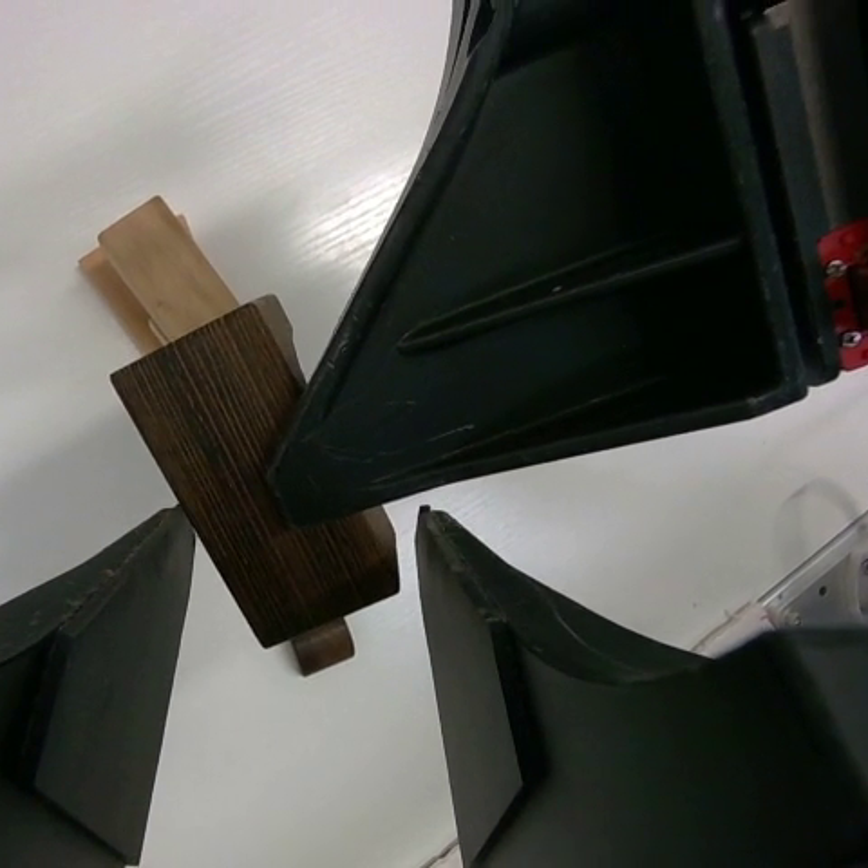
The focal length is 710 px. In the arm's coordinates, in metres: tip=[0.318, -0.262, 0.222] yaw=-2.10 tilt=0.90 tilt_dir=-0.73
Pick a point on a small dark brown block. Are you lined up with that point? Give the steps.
Small dark brown block: at (210, 398)
Where the gripper would land if it went straight down: (300, 523)
Offset right in the picture ~ -0.020 m
Offset up in the picture ~ 0.025 m
Picture right, in the arm's axes = (cos(yaw), sin(yaw)) = (cos(-2.10), sin(-2.10)) = (-0.505, -0.863)
Picture up, in the arm's axes = (-sin(yaw), cos(yaw)) = (0.863, -0.505)
Move = offset right * picture right + offset up * picture up = -0.020 * (-0.505, -0.863) + 0.025 * (0.863, -0.505) = (0.032, 0.005) m
Target = tip + move = (0.318, -0.262) + (0.032, 0.005) = (0.350, -0.257) m
Length of the move = sqrt(0.032**2 + 0.005**2) = 0.032 m
Lined up (within 0.02 m)? 0.032 >= 0.02, so no
